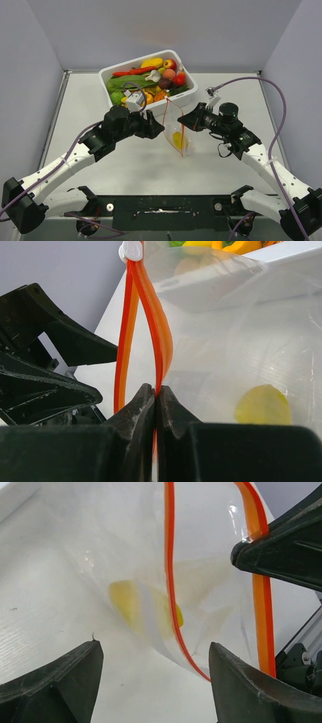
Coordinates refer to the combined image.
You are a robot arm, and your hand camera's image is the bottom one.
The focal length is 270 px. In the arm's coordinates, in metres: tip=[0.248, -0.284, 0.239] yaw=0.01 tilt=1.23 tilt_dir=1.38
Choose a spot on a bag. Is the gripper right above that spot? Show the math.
Bag: at (132, 539)
Going straight down, the gripper lands at: (72, 674)
Gap right in the image ≈ 0.071 m
Gap up in the image ≈ 0.216 m
Image right, in the arm's axes = (cos(yaw), sin(yaw)) = (cos(0.01), sin(0.01)) = (1.000, 0.010)
Image up, in the arm's axes = (-sin(yaw), cos(yaw)) = (-0.010, 1.000)
Move = gap right × image right + gap up × image up = 0.071 × (1.000, 0.010) + 0.216 × (-0.010, 1.000) = (0.069, 0.217) m
New position = tip + move = (0.248, -0.284) + (0.069, 0.217) = (0.317, -0.067) m
Length of the move = √(0.069² + 0.217²) = 0.228 m
Lined up (within 0.02 m)? 0.228 ≥ 0.02, so no
